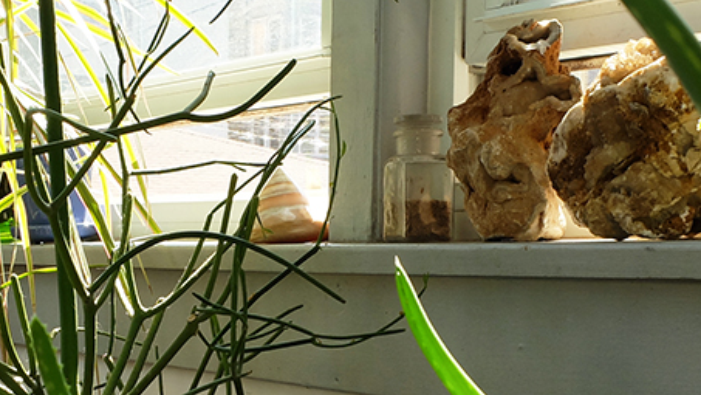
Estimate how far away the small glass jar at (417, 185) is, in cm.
85.5
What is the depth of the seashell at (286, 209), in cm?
94.4
